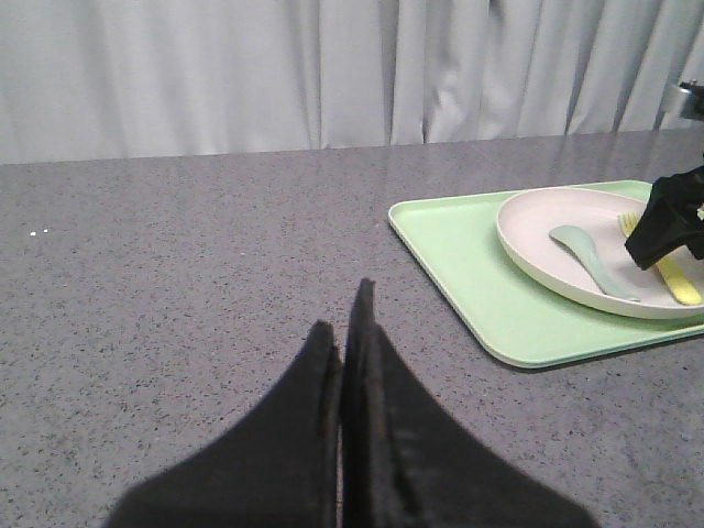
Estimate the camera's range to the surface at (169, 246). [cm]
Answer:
~53.5 centimeters
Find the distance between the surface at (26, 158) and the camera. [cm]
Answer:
~67.6 centimeters
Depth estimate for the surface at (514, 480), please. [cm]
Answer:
~6.5 centimeters
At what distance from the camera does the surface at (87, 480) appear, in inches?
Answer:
~12.4 inches
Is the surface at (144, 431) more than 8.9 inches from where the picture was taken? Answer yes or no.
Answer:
yes
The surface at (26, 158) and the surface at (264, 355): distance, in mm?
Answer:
~469 millimeters
